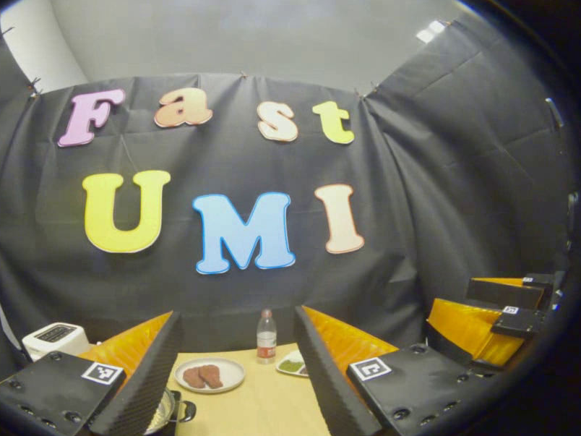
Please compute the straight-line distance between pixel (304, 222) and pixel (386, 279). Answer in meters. That's roughly 0.437 m.
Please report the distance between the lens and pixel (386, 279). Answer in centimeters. It's about 86.4 cm away.
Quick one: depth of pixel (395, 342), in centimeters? I'd estimate 71.3 cm.
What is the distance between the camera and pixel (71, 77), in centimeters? Somewhere near 109.7 cm.
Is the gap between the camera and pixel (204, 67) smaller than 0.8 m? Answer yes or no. No
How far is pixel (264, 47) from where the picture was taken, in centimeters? That's 176.1 cm.
